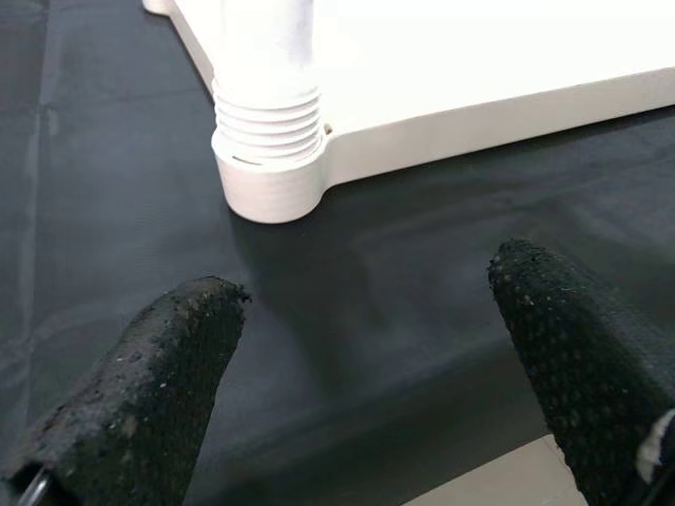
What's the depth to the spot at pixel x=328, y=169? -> 22.0 cm
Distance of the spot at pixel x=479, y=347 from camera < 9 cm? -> No
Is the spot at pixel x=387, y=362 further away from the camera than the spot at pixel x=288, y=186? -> No
